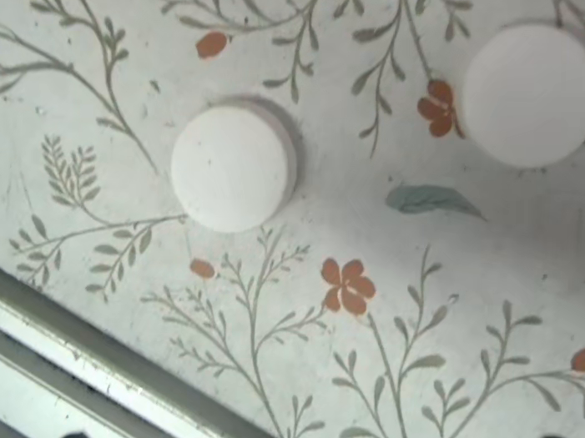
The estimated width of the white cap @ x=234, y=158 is 40 millimetres.
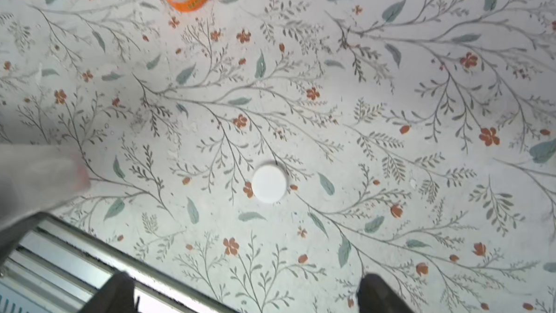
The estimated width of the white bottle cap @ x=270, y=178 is 40 millimetres.
